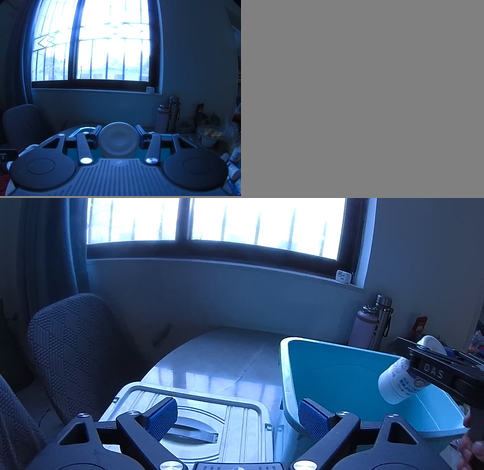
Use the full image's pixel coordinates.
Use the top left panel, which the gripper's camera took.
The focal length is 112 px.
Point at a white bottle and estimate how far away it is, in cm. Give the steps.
Location: (118, 140)
Edges: (97, 140), (139, 140)
Size in pixels = 139 − 97 = 42 px
Physical size ≈ 4.0 cm
Depth = focal length × physical size / size in pixels = 112 × 4.0 / 42 = 10.7 cm
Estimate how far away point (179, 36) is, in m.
0.59
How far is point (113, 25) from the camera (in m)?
0.79
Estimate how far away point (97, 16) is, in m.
0.77
